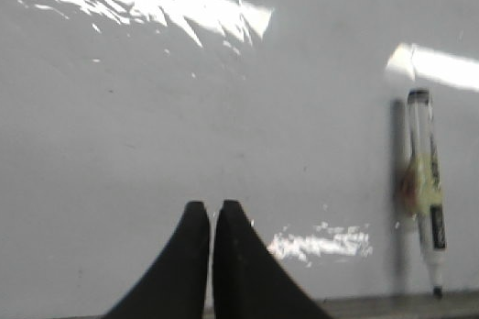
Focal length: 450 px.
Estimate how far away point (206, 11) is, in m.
0.26
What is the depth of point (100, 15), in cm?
22.7
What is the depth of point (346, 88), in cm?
29.7
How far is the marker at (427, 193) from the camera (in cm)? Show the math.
True span ~ 14.3 cm
Opposite edges: (418, 89), (436, 297)
Apparent span = sqrt((436 - 418)**2 + (297 - 89)**2) = 209 px
Depth = focal length * true span / apparent span = 450 * 14.3 / 209 = 30.8 cm
